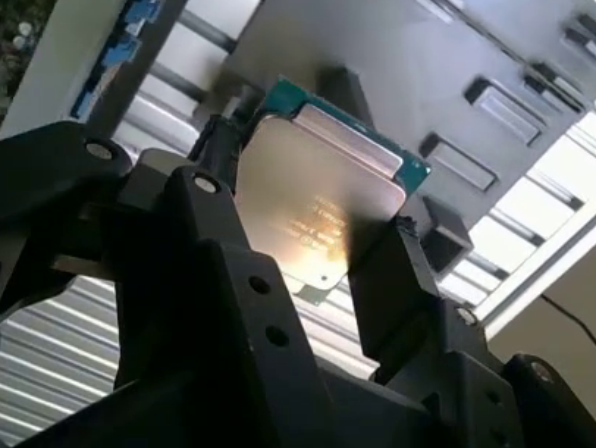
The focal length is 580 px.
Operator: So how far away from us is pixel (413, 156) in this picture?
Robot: about 13.9 centimeters
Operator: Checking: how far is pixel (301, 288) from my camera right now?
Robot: about 15.9 centimeters
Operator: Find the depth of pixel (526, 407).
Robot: about 10.7 centimeters
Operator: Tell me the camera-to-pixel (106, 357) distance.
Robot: about 50.8 centimeters
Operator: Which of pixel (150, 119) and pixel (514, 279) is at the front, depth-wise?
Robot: pixel (150, 119)
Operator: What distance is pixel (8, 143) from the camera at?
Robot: about 9.4 centimeters
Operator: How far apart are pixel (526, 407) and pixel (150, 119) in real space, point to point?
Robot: about 33.2 centimeters
